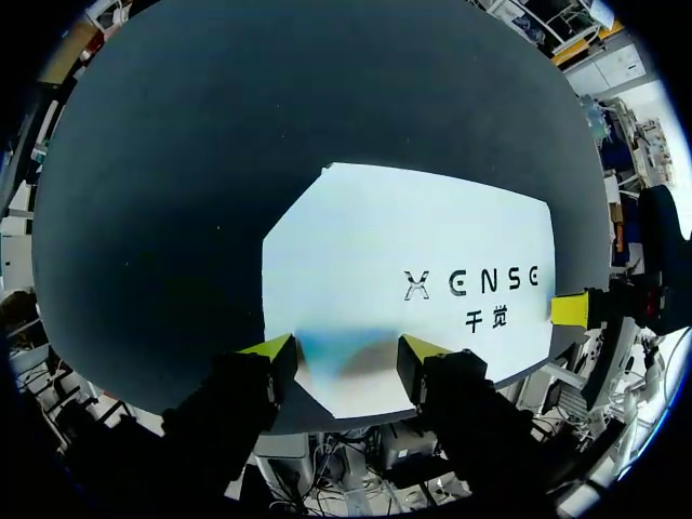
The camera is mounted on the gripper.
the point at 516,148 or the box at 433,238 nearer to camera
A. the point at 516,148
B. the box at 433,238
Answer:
B. the box at 433,238
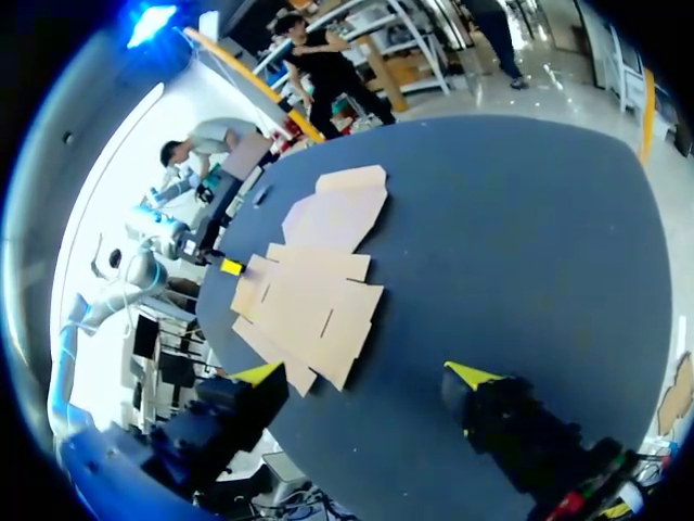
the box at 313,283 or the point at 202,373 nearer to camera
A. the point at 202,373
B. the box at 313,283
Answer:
B. the box at 313,283
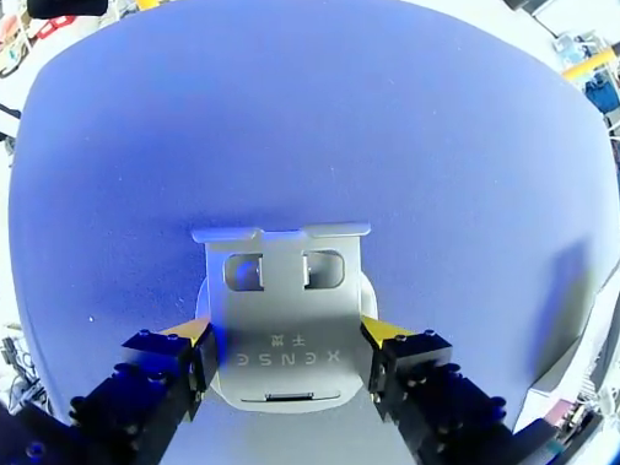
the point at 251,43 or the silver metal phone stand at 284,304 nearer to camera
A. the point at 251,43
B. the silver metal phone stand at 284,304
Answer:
B. the silver metal phone stand at 284,304
